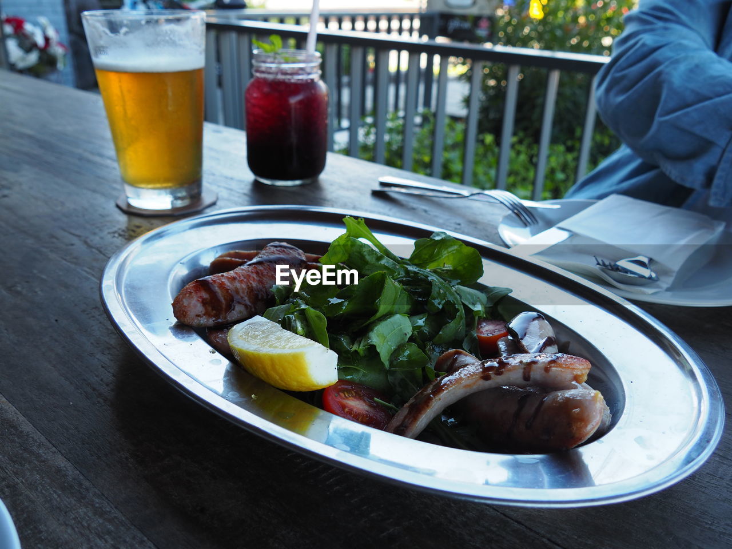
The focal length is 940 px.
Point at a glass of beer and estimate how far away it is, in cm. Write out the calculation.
Location: (152, 100)
Endpoints: (139, 11), (168, 209)
Size in pixels = √((168 − 139)² + (209 − 11)²) = 200 px
Real size ≈ 15.7 cm
Depth = focal length × real size ÷ size in pixels = 940 × 15.7 ÷ 200 = 73.8 cm
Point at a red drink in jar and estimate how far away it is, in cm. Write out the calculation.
Location: (287, 119)
Endpoints: (287, 50), (287, 185)
Size in pixels = 185 − 50 = 135 px
Real size ≈ 11.8 cm
Depth = focal length × real size ÷ size in pixels = 940 × 11.8 ÷ 135 = 82.2 cm
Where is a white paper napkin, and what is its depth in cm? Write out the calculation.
Location: (633, 238)
Endpoints: (520, 245), (718, 237)
Size in pixels = √((718 − 520)² + (245 − 237)²) = 198 px
Real size ≈ 14.9 cm
Depth = focal length × real size ÷ size in pixels = 940 × 14.9 ÷ 198 = 70.7 cm
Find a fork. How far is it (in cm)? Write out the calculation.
Location: (462, 193)
Endpoints: (379, 180), (558, 206)
Size in pixels = √((558 − 379)² + (206 − 180)²) = 181 px
Real size ≈ 15.7 cm
Depth = focal length × real size ÷ size in pixels = 940 × 15.7 ÷ 181 = 81.5 cm
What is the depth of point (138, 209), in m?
0.789
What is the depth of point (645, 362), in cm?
54.6
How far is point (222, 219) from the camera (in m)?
0.682
